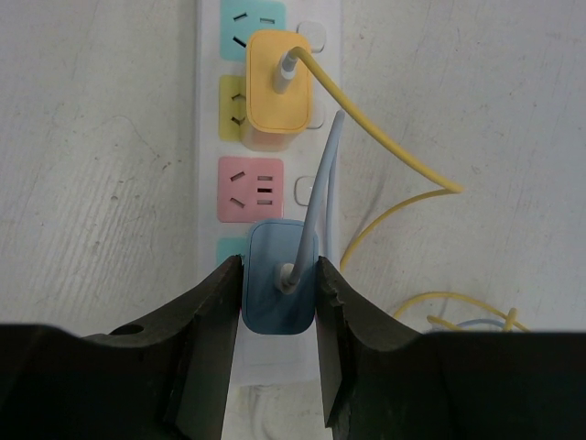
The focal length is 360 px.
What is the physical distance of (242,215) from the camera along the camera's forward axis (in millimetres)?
185

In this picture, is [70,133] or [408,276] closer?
[70,133]

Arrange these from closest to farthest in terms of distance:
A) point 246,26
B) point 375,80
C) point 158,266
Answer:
1. point 246,26
2. point 158,266
3. point 375,80

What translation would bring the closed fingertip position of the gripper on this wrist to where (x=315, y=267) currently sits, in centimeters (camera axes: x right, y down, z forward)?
(1.5, -0.1, -1.2)

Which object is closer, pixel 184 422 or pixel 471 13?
pixel 184 422

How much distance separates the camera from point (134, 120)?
20.2 cm

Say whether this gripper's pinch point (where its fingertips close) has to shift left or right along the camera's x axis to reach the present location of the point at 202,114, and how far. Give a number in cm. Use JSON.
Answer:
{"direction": "left", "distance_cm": 3.9}

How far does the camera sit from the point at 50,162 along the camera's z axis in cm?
19.3

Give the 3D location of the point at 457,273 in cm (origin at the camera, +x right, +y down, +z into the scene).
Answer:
(11.3, 3.3, 24.6)

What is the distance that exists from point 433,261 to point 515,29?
0.178m

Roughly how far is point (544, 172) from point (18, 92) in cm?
34.0

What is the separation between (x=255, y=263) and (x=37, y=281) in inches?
5.51

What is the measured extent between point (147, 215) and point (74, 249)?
0.043 metres

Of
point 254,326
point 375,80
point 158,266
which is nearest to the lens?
point 254,326

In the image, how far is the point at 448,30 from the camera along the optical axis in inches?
9.59

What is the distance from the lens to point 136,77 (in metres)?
0.202

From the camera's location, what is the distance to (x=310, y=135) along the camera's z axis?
19.3cm

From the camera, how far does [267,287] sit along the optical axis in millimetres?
132

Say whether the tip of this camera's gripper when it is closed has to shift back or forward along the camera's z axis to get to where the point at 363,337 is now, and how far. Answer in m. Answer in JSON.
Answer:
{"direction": "back", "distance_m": 0.080}

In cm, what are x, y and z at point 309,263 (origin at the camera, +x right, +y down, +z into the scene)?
(0.6, 1.4, 13.6)

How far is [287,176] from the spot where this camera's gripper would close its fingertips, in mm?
59

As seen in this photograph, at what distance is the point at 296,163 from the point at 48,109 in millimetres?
138

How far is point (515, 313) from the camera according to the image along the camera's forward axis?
0.252 meters

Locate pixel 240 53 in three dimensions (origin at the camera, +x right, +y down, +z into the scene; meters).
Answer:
(-0.027, -0.089, 0.184)

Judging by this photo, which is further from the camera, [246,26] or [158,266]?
[158,266]

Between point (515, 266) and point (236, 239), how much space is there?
0.203m

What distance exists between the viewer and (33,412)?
0.115ft
